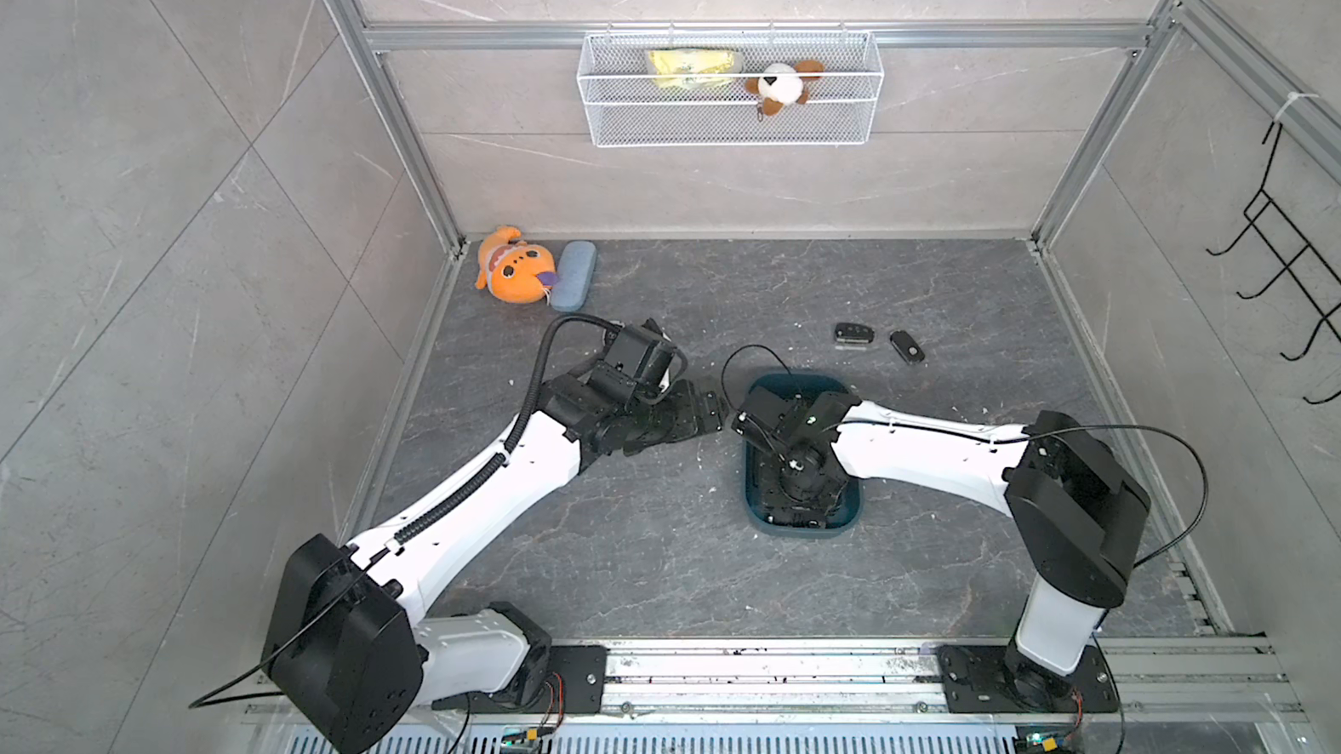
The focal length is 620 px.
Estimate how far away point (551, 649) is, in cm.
69.3
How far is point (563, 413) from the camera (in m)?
0.563
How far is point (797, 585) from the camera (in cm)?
82.4
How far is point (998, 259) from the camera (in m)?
1.203
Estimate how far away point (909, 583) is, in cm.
82.5
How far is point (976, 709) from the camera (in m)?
0.729
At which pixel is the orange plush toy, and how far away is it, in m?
(512, 269), 1.071 m
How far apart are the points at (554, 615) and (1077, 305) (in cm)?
105.8
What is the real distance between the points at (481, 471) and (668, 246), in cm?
77.3
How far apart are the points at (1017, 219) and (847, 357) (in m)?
0.508
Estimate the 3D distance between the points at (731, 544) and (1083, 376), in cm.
65.0
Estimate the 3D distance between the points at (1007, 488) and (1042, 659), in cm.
28.9
